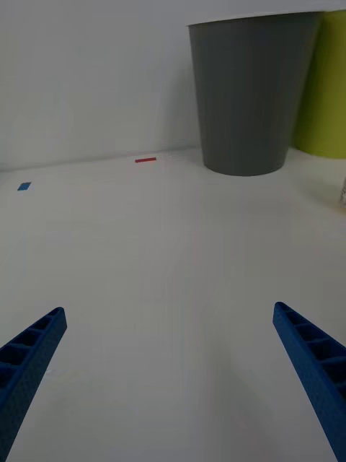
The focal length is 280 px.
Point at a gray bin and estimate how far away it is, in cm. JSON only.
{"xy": [249, 89], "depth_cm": 41.4}
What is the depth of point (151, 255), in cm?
33.1
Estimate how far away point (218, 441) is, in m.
0.17
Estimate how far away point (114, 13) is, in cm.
49.6
